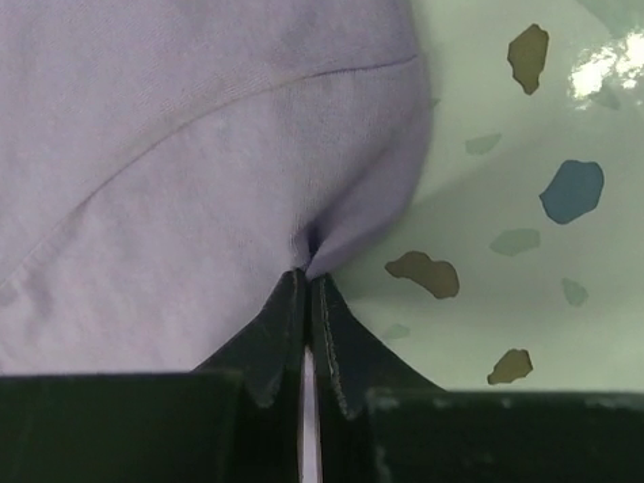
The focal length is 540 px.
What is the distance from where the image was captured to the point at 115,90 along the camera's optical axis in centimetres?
14.0

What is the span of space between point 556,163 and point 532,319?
0.043 metres

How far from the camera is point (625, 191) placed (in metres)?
0.115

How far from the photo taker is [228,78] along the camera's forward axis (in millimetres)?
129

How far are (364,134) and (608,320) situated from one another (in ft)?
0.247

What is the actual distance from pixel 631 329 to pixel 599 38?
0.070m

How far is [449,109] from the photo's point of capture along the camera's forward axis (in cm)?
11.8

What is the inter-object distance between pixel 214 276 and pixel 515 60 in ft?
0.331

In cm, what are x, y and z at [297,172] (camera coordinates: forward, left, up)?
(13.5, 0.6, 1.7)

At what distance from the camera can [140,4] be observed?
0.416ft

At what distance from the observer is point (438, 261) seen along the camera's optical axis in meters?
0.137

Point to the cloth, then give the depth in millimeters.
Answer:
(143, 91), 138 millimeters

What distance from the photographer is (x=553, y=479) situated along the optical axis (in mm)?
31

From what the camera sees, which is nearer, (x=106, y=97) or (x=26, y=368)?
(x=106, y=97)

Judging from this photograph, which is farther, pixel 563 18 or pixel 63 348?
pixel 63 348

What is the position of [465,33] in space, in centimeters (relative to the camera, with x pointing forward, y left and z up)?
(10.9, -3.0, 4.3)

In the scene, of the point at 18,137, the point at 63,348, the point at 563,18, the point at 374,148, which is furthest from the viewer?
the point at 63,348

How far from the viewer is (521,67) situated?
0.109 m
